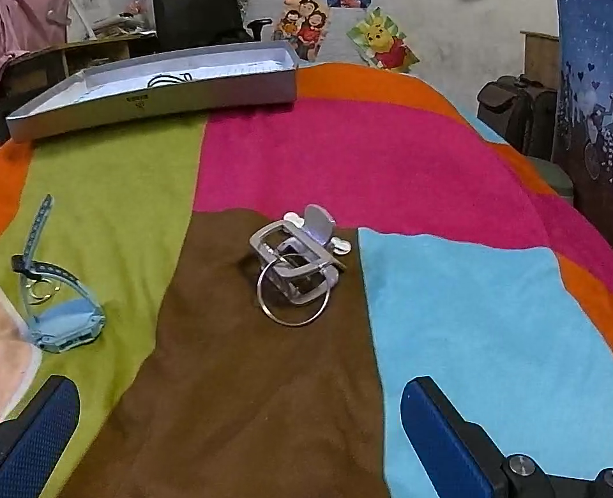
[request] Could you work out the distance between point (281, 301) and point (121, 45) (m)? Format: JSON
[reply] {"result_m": 1.65}
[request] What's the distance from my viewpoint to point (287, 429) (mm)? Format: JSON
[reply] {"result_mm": 159}
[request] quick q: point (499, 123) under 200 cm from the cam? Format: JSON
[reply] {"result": true}
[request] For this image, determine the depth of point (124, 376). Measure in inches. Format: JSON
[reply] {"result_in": 8}
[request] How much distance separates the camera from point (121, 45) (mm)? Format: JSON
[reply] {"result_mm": 1388}
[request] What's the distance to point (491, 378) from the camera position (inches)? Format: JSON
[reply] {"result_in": 7}
